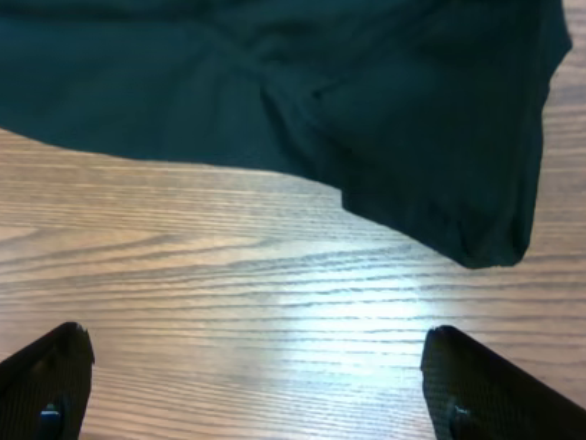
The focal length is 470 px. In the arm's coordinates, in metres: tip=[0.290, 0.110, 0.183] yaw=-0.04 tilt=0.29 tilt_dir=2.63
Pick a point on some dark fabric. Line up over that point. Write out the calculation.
Dark fabric: pixel (332, 52)
Where the gripper would land: (341, 146)
Error right in the picture ≈ -0.008 m
Error up in the picture ≈ 0.053 m
Picture right, in the arm's axes = (cos(yaw), sin(yaw)) = (cos(-0.04), sin(-0.04)) = (0.999, -0.040)
Picture up, in the arm's axes = (-sin(yaw), cos(yaw)) = (0.040, 0.999)
Move = error right × picture right + error up × picture up = -0.008 × (0.999, -0.040) + 0.053 × (0.040, 0.999) = (-0.006, 0.053) m
Target = tip + move = (0.290, 0.110) + (-0.006, 0.053) = (0.284, 0.163) m
Length of the move = √((-0.006)² + 0.053²) = 0.053 m
Lined up to begin with (within 0.02 m)? 0.053 ≥ 0.02, so no
